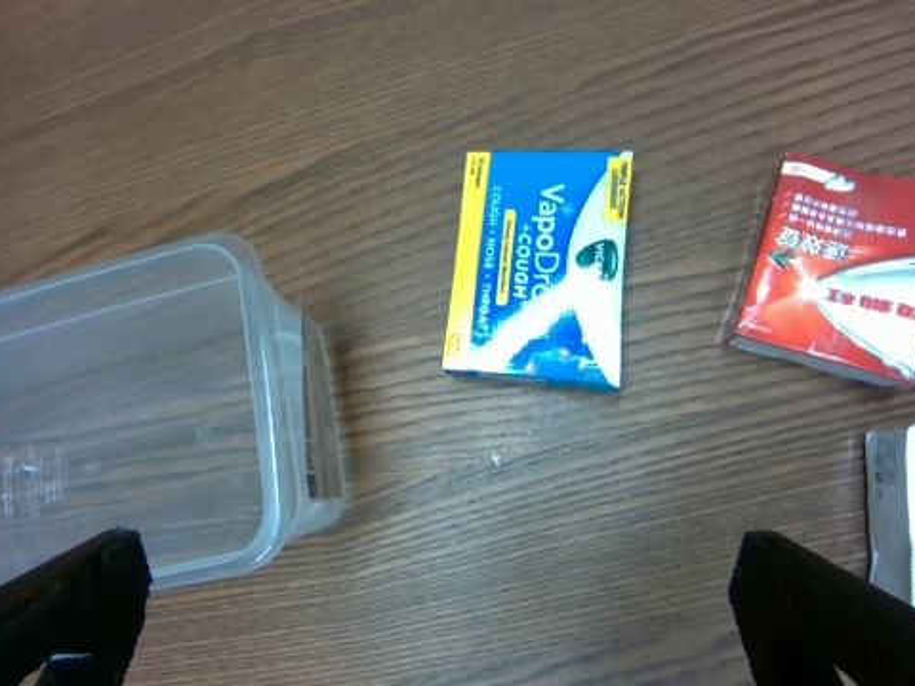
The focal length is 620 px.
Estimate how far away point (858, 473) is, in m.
0.265
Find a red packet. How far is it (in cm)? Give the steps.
Pixel: (849, 265)
Edges: (820, 368), (870, 174)
Size in the image = sqrt((870 - 820)^2 + (368 - 174)^2) = 200 px
Physical size: about 8.7 cm
Distance = focal length * physical size / size in the image = 620 * 8.7 / 200 = 27.0 cm
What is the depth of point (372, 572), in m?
0.303
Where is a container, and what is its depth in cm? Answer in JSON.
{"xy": [121, 389], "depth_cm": 35.9}
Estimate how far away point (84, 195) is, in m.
0.398
